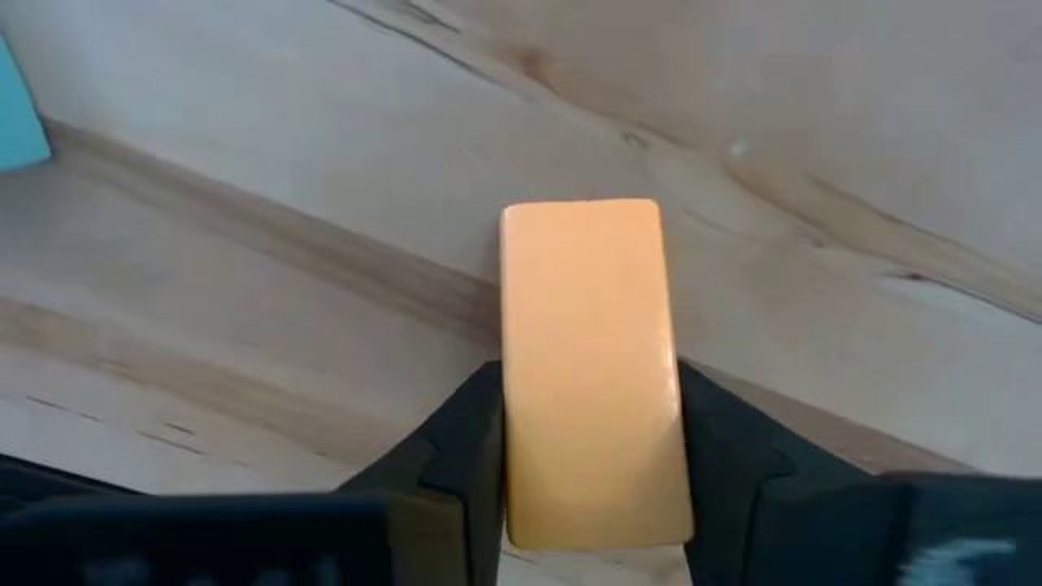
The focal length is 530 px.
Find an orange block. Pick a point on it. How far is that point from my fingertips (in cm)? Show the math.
Where the fingertips would meet: at (583, 385), depth ≈ 10.9 cm
Orange block: at (598, 495), depth ≈ 8.3 cm
Ahead = object depth - fingertip depth = 8.3 - 10.9 = -2.6 cm
Right of the fingertips ≈ 0.0 cm
Down from the fingertips ≈ 1.3 cm
Straight-line distance = √(ahead² + right² + down²) = √((-2.6)² + 0.0² + 1.3²) = 2.9 cm
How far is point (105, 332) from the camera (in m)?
0.12
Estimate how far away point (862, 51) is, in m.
0.09
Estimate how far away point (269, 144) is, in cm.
9.5
